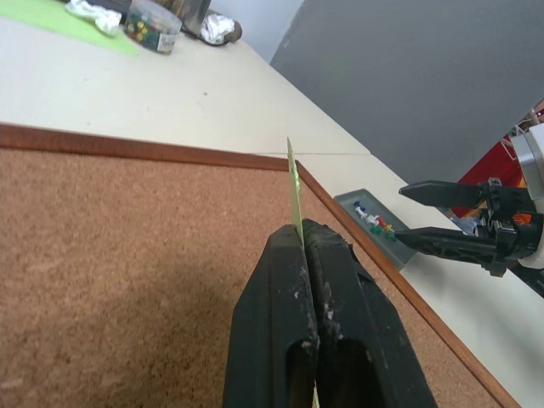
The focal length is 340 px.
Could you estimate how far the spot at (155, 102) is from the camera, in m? 0.293 metres.
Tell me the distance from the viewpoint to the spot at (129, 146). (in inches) 7.9 inches.
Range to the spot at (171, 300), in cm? 14.0 centimetres.
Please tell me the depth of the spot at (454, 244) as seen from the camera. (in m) 0.284 metres.
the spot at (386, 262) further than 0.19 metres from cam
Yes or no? Yes.
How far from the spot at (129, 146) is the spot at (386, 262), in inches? 8.3 inches.
